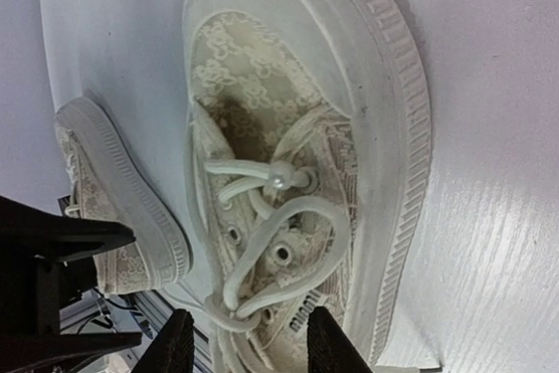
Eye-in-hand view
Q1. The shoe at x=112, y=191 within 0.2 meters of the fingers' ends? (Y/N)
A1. N

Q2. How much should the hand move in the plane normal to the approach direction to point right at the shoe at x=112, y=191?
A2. You'd move 13.2 centimeters to the left and 8.7 centimeters down.

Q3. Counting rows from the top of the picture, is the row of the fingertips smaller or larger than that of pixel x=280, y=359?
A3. The row number is smaller for the fingertips.

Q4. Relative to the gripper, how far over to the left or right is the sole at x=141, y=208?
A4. Around 10.2 centimeters to the left.

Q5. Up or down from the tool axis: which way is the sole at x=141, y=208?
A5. To aim directly at the sole at x=141, y=208, the end effector must shift, in its own frame, down.

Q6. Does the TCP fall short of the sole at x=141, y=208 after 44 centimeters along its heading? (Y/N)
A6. N

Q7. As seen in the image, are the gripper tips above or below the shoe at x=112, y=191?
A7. The gripper tips appear below the shoe at x=112, y=191 in the image.

